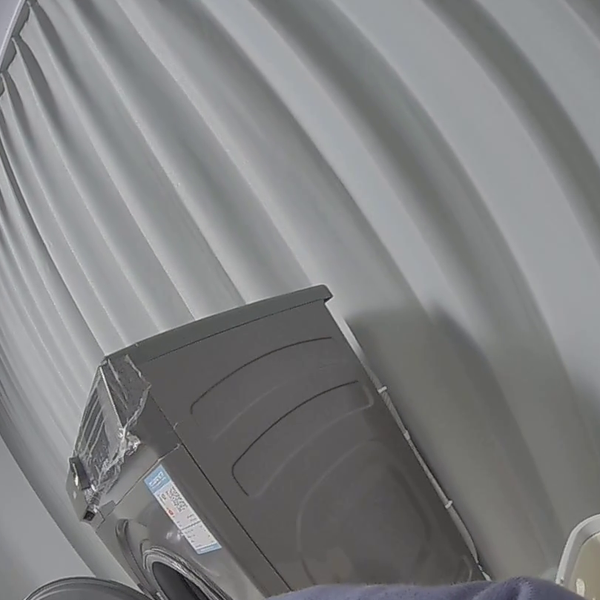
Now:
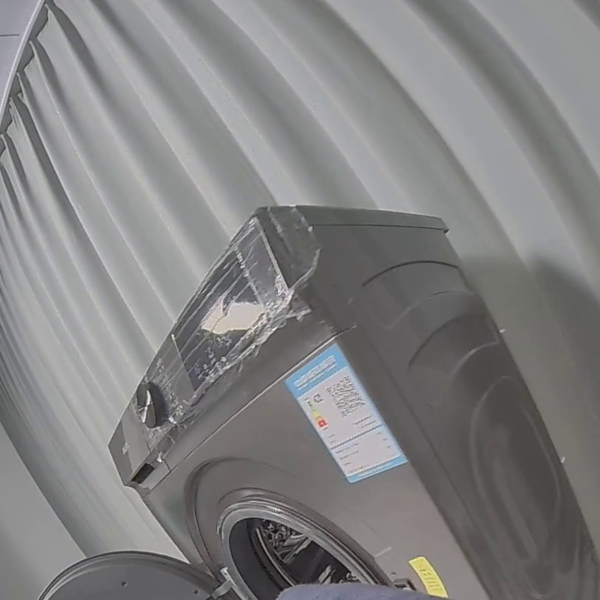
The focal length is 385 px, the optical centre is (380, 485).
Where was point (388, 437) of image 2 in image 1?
[206, 530]
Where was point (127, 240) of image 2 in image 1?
[90, 278]
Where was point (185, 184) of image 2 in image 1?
[135, 229]
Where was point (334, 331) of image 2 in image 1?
[159, 454]
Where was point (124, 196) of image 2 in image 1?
[86, 236]
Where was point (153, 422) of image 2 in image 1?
[83, 486]
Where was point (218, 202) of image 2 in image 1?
[162, 249]
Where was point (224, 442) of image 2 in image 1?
[127, 509]
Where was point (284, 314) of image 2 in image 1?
[126, 442]
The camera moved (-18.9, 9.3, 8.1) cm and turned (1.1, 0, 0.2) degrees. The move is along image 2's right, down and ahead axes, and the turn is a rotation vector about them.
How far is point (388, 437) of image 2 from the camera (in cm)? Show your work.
Match in image 1: (206, 530)
Lens distortion: too large to triangulate
Depth ≈ 30.4 cm
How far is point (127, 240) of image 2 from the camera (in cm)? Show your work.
Match in image 1: (90, 278)
Lens distortion: too large to triangulate
Depth ≈ 95.5 cm
